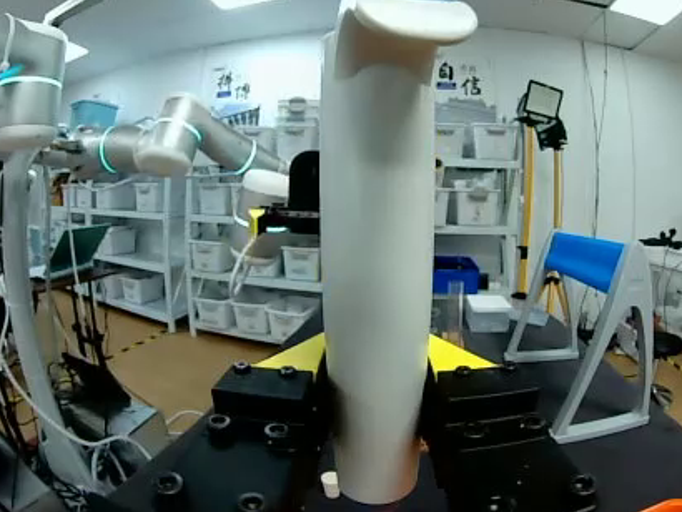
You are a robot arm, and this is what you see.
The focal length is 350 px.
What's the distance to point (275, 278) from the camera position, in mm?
2467 millimeters
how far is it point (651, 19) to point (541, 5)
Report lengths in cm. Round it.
98 centimeters
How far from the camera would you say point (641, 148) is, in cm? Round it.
211 centimeters
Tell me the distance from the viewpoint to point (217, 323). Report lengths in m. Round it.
2.52 meters
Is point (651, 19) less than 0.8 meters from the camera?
No
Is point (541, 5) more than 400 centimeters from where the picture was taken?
No
